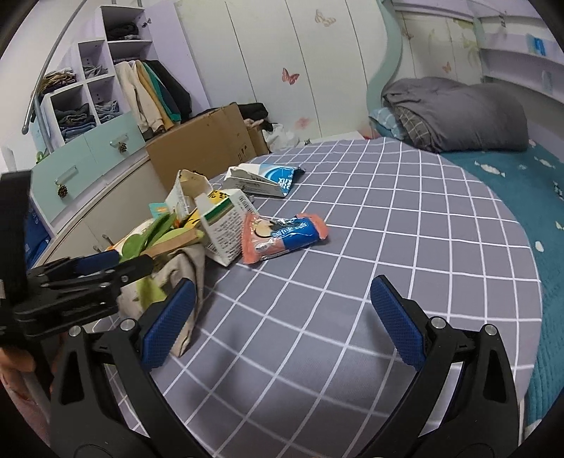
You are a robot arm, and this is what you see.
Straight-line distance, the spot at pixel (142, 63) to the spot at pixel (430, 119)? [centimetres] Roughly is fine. Approximately 162 cm.
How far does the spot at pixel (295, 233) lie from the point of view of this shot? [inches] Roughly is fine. It's roughly 8 in from the lens.
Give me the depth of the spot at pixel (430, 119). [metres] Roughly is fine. I'd estimate 0.74 m.
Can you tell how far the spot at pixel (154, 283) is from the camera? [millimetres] The camera is 156 mm from the spot at pixel (154, 283).
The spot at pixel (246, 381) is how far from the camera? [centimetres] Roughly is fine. Approximately 11 cm.
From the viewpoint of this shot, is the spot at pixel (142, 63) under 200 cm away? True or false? True
